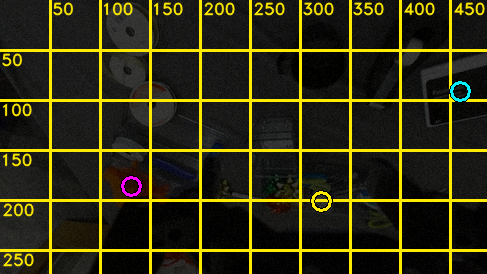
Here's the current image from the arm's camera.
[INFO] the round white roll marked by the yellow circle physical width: 0.060 m.
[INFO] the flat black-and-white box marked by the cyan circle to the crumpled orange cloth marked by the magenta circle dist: 0.727 m.
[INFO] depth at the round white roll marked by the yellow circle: 0.705 m.
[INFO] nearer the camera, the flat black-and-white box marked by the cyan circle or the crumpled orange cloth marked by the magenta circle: The flat black-and-white box.
